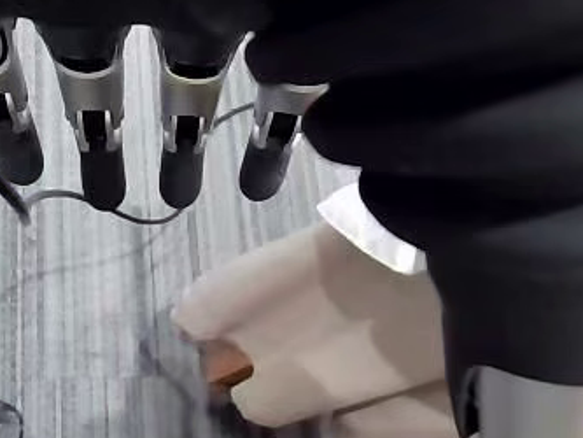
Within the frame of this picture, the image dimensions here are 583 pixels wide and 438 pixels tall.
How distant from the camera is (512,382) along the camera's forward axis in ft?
0.236

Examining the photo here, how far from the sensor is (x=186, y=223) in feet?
2.162

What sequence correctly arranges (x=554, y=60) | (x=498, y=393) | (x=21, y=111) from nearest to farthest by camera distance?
(x=554, y=60) → (x=498, y=393) → (x=21, y=111)

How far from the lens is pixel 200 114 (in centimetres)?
16.0

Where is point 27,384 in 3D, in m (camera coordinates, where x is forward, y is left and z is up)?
(0.521, 0.283, -0.177)

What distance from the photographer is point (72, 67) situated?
0.445ft

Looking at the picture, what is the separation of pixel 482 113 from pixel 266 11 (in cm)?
2.6

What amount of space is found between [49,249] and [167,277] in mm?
141

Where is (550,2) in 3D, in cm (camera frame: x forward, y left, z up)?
(4.7, -2.0, 1.7)

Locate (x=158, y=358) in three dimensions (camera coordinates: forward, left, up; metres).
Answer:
(0.583, 0.153, -0.160)

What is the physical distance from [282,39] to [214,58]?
7.5 centimetres

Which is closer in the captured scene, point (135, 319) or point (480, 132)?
point (480, 132)

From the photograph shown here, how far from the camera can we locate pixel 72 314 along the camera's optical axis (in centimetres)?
56.3

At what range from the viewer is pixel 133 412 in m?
0.552

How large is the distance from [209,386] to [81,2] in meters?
0.566

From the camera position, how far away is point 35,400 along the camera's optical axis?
51.8cm

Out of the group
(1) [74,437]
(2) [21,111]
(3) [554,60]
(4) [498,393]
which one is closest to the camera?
(3) [554,60]

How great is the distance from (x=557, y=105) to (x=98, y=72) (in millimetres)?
118

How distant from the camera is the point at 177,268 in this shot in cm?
63.1

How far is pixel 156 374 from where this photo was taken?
0.576 metres

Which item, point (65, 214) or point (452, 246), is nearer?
point (452, 246)

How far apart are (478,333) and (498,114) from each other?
30 millimetres

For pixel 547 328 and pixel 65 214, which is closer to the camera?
pixel 547 328
